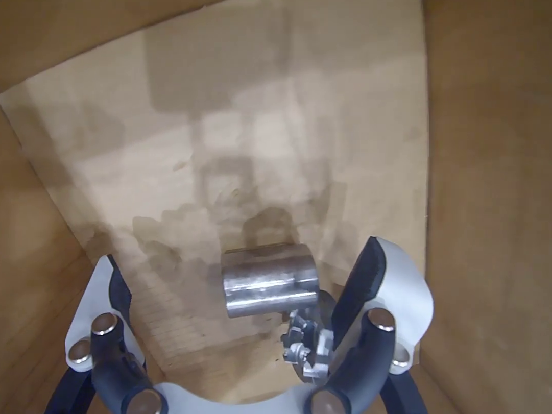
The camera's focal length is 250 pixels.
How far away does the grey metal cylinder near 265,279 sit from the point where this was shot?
0.133 meters.
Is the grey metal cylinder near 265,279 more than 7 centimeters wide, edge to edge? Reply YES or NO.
NO.
